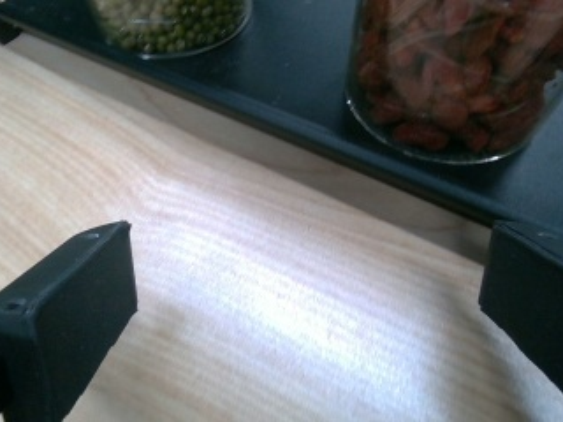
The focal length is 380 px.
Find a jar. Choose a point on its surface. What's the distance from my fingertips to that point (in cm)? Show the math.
Where the fingertips would meet: at (305, 233), depth ≈ 11.2 cm
Jar: at (159, 29), depth ≈ 13.8 cm
Ahead = object depth − fingertip depth = 13.8 − 11.2 = 2.6 cm
Right of the fingertips ≈ -5.1 cm
Down from the fingertips ≈ -7.2 cm
Straight-line distance = √(ahead² + right² + down²) = √(2.6² + (-5.1)² + (-7.2)²) = 9.2 cm
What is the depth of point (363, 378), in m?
0.095
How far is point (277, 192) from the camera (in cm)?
12.6
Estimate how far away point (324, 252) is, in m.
0.114
